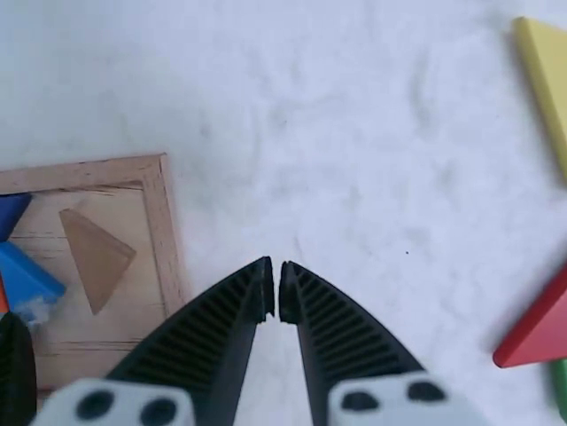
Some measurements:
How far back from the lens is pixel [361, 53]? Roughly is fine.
~0.14 m
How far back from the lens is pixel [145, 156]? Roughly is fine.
~0.16 m
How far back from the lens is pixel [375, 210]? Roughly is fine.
~0.16 m
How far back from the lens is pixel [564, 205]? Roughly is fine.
~0.15 m
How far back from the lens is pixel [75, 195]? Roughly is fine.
~0.17 m
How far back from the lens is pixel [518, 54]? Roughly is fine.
~0.14 m
